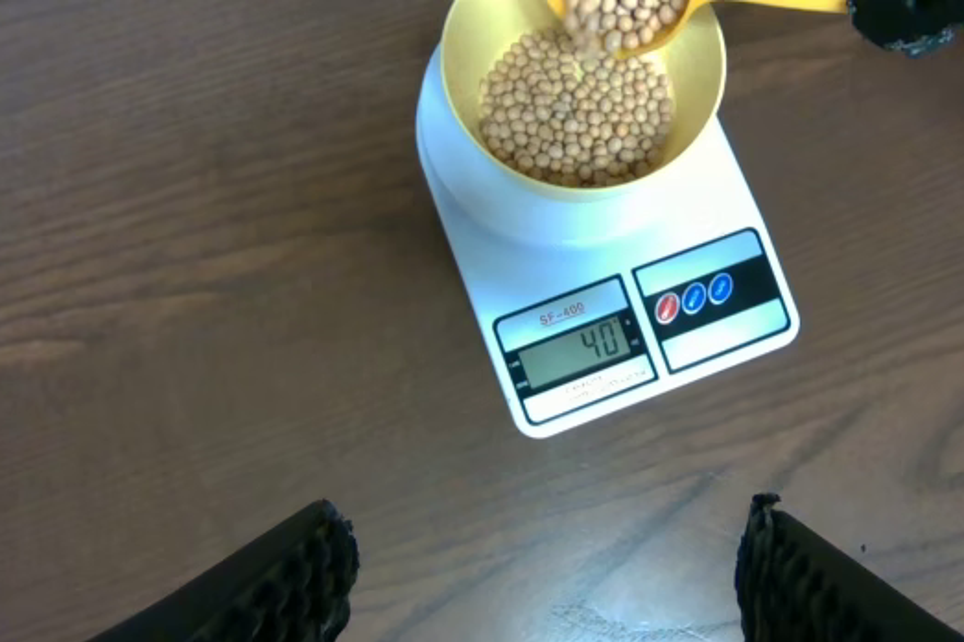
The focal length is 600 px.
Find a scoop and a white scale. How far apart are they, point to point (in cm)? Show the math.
Scoop: at (627, 52), depth: about 22.6 cm
White scale: at (627, 286), depth: about 29.5 cm
Gap across the image: about 8.4 cm
Depth gap = 29.5 - 22.6 = 6.9 cm
Distance = sqrt(gap across the image^2 + depth gap^2) = sqrt(8.4^2 + 6.9^2) = 10.9 cm
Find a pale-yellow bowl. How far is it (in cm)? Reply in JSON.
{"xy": [470, 48], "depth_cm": 26.3}
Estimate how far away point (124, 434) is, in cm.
29.8
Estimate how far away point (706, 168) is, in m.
0.303
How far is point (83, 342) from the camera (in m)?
0.306
